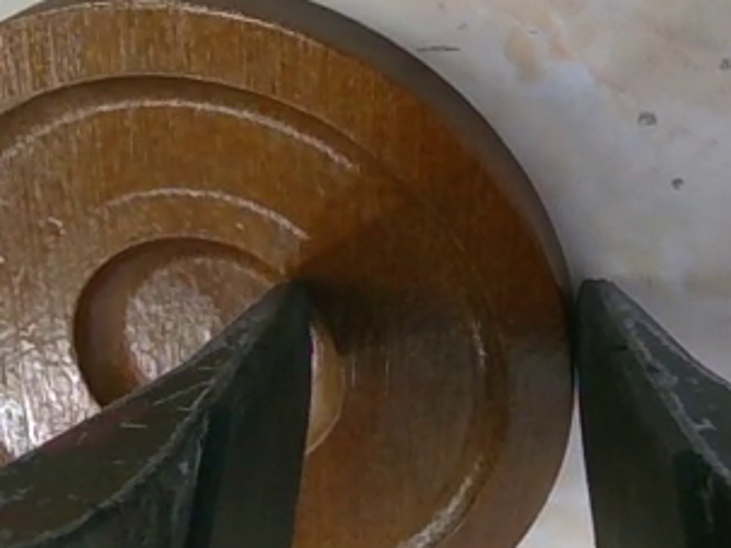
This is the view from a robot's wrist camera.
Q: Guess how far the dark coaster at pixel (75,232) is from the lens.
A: Approximately 155 mm
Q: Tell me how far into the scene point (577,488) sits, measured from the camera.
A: Approximately 165 mm
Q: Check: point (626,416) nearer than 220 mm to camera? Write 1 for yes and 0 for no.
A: 1
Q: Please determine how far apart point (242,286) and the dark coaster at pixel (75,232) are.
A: Approximately 25 mm
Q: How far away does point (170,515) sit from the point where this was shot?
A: Approximately 80 mm
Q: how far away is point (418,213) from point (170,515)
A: Approximately 69 mm
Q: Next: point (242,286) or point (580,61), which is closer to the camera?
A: Point (580,61)
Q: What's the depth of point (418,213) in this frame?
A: Approximately 140 mm
